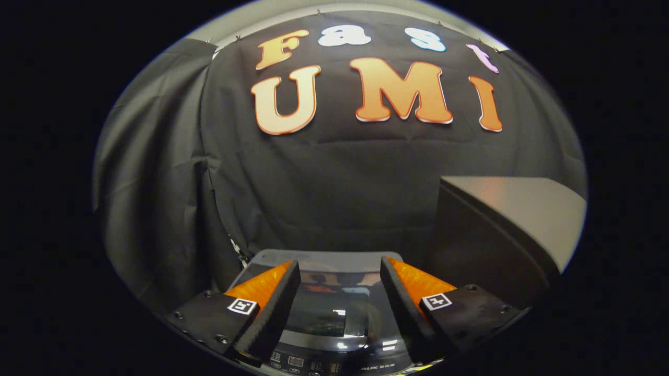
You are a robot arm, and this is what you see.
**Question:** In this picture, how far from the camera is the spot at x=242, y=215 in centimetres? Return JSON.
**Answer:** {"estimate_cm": 72.7}

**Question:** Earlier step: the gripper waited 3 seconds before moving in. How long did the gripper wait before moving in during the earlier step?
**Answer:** The gripper waited 3 seconds.

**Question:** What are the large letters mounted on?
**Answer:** The large letters are on the black cloth hanging at the back.

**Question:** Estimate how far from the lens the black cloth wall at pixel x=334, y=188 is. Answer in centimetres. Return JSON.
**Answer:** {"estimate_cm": 61.8}

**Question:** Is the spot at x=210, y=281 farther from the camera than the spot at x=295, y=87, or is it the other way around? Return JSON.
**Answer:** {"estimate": "spot at x=210, y=281"}

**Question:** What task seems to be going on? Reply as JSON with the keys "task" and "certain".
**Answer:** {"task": "moving the gripper near a glossy dark appliance", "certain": false}

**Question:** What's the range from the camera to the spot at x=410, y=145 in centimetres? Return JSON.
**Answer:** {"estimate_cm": 51.8}

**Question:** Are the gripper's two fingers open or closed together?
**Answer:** The two fingers are open, with a gap between them.

